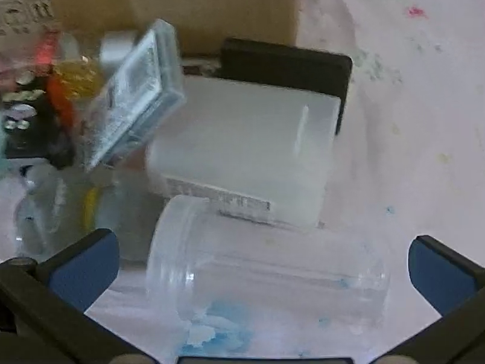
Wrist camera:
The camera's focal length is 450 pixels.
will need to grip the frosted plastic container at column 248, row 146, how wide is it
8.0 centimeters
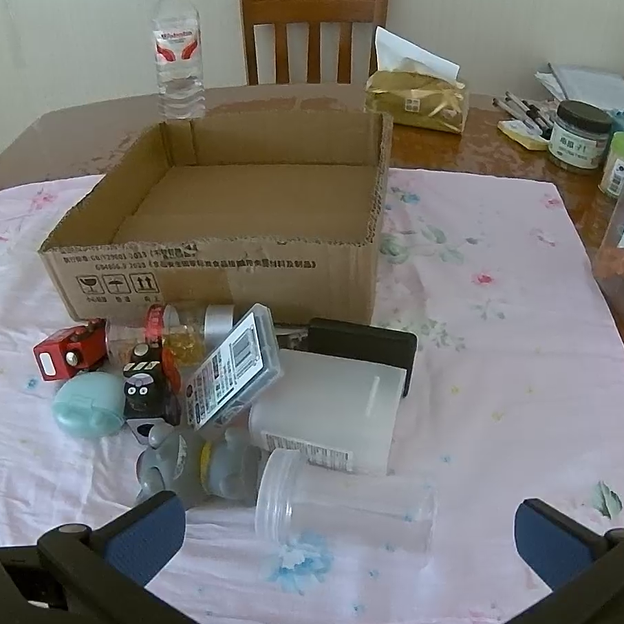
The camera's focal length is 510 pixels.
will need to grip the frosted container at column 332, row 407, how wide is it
7.8 centimeters
